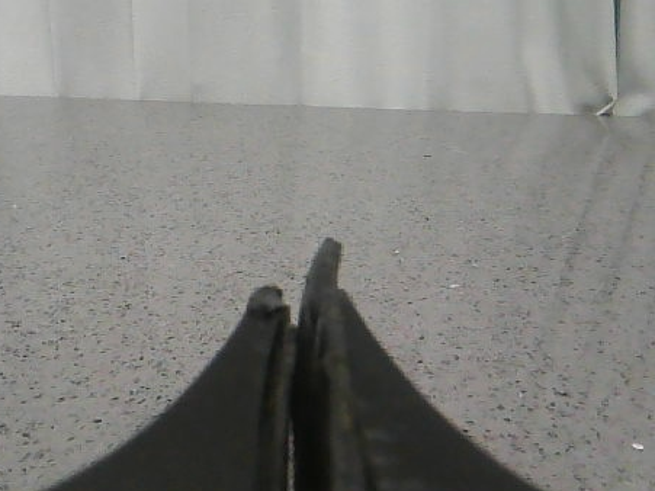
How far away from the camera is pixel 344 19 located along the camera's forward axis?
2.442 feet

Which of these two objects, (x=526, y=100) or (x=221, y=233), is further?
(x=526, y=100)

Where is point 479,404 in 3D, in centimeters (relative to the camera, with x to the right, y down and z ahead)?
(6.0, 6.2, 29.0)

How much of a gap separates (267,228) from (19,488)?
238 millimetres

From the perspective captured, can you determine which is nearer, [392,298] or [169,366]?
[169,366]

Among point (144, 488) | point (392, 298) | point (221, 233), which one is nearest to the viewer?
point (144, 488)

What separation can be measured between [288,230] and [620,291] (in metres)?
0.192

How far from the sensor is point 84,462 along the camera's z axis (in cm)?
25.0

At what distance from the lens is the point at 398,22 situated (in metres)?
0.745

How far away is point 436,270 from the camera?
400 millimetres

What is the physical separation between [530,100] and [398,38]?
0.163 meters

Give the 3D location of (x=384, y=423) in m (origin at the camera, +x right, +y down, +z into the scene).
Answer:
(0.006, 0.018, 0.075)

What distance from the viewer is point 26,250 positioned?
0.409 meters

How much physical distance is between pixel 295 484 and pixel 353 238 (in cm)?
34.6

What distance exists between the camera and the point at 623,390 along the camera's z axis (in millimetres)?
302

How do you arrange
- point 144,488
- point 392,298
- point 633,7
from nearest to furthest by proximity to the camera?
point 144,488 < point 392,298 < point 633,7

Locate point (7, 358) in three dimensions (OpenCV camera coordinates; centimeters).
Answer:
(-13.6, 4.7, 30.7)

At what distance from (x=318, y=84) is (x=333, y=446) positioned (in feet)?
2.392

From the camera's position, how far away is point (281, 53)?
0.760m

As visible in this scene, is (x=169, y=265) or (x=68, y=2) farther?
(x=68, y=2)

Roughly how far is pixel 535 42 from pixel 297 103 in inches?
10.40

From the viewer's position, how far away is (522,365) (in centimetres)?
31.7

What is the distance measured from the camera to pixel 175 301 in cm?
35.8
